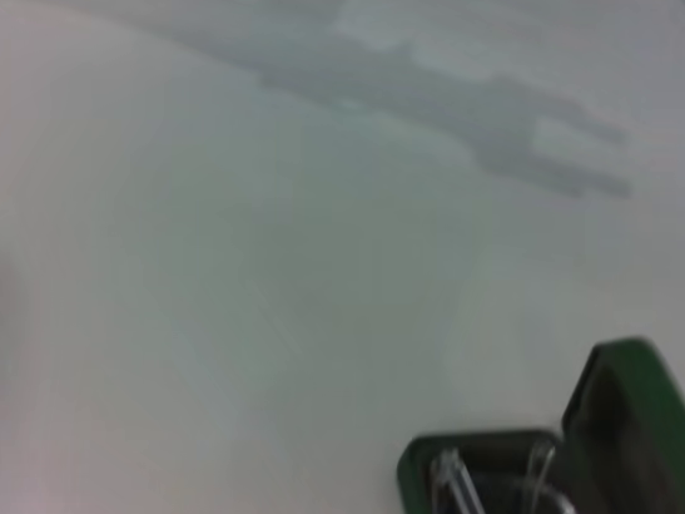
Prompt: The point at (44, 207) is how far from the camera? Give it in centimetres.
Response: 31.6 centimetres

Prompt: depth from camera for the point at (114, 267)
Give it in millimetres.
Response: 305 millimetres

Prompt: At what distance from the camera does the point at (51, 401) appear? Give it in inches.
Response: 10.3 inches

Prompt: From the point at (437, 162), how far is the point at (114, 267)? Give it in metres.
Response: 0.179 metres

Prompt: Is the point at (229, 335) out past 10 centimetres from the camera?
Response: Yep

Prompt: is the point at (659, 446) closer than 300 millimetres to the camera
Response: Yep

